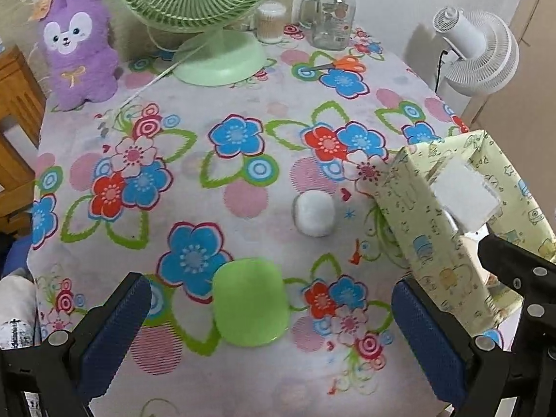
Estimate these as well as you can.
How broad is the green oval case?
7.5 cm.
Which of the two, the white floor fan or the flowered tablecloth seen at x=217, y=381, is further from the camera?
The white floor fan.
What's the z-distance of the patterned fabric storage box from the camera?
24.7 cm.
Estimate the camera's range to the green oval case.
28.3 cm.
